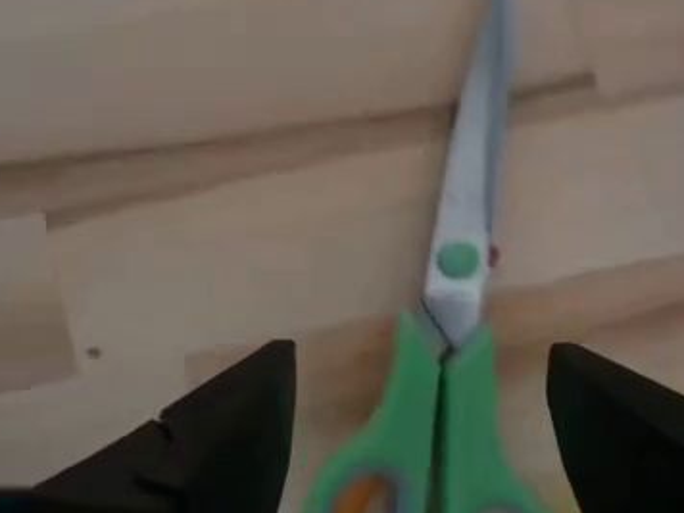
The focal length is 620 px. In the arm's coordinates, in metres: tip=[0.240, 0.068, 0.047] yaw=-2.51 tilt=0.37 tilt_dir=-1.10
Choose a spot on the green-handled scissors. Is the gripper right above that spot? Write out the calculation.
Green-handled scissors: pixel (431, 450)
Going straight down, the gripper lands at: (401, 344)
Error right in the picture ~ 0.009 m
Error up in the picture ~ -0.027 m
Picture right, in the arm's axes = (cos(yaw), sin(yaw)) = (cos(-2.51), sin(-2.51)) = (-0.807, -0.590)
Picture up, in the arm's axes = (-sin(yaw), cos(yaw)) = (0.590, -0.807)
Move = error right * picture right + error up * picture up = 0.009 * (-0.807, -0.590) + (-0.027) * (0.590, -0.807) = (-0.023, 0.016) m
New position = tip + move = (0.240, 0.068) + (-0.023, 0.016) = (0.217, 0.084) m
Distance to move = sqrt((-0.023)**2 + 0.016**2) = 0.028 m
Lined up (within 0.02 m)? 0.028 >= 0.02, so no
